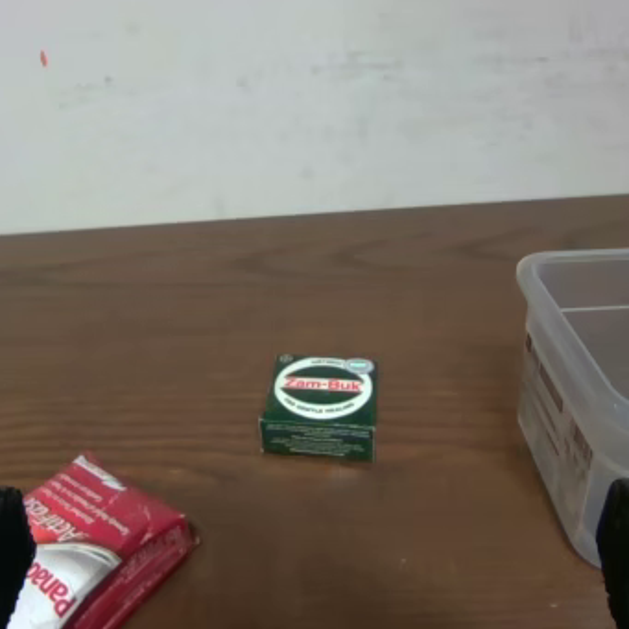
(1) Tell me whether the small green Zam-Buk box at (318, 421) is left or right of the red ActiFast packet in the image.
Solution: right
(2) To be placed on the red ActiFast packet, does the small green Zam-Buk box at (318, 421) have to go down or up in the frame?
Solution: down
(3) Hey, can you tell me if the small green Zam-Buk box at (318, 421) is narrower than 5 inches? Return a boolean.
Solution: true
